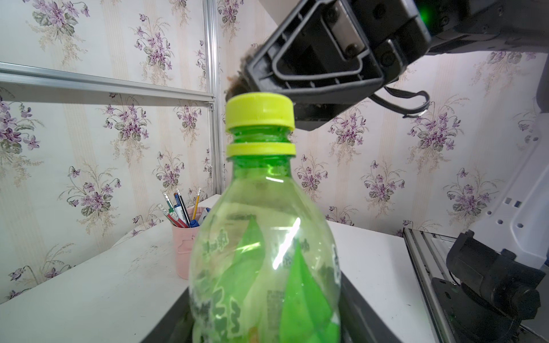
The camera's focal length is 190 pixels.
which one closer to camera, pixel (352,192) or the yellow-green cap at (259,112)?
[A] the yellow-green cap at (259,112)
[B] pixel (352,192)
A
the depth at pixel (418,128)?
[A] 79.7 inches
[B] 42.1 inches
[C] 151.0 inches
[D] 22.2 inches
D
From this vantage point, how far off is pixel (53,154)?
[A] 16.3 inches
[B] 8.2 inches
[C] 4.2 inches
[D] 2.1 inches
A
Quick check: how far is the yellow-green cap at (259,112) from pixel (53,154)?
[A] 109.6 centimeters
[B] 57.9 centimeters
B
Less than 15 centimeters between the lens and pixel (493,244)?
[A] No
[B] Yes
A
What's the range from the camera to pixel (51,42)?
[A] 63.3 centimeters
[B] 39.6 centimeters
B
